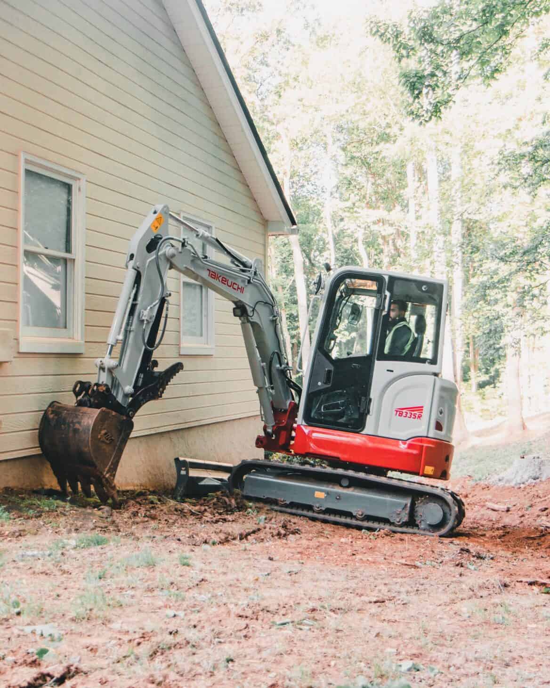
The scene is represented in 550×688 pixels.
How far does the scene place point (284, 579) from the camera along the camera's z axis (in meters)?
5.08

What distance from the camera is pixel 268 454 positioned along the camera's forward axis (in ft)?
41.2

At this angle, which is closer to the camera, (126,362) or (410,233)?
(126,362)

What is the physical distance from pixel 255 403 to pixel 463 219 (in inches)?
638

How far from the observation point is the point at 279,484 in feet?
29.1

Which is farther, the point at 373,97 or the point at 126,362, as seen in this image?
the point at 373,97

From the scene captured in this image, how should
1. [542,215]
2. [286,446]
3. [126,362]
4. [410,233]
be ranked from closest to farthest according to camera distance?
[126,362]
[286,446]
[542,215]
[410,233]

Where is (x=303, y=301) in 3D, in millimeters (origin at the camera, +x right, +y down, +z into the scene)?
(1252, -1852, 30422)

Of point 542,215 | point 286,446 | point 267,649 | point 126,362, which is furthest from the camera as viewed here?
point 542,215

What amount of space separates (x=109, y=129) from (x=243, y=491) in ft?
16.4

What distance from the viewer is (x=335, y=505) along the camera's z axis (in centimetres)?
852

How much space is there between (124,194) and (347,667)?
23.6 ft

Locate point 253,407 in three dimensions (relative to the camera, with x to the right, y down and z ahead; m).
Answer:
(-0.40, 1.17, 12.79)

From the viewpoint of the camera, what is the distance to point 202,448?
36.3 ft

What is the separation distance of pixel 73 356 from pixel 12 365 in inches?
38.5

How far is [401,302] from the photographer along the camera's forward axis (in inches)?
331

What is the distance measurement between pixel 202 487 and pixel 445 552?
3.21m

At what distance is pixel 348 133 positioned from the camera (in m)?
36.6

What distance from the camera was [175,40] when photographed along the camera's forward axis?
10602 mm

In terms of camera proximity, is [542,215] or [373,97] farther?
[373,97]

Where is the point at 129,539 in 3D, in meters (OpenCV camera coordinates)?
(-1.26, 1.69, 5.96)

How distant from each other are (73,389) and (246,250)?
568 cm

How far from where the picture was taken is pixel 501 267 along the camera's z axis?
56.8ft
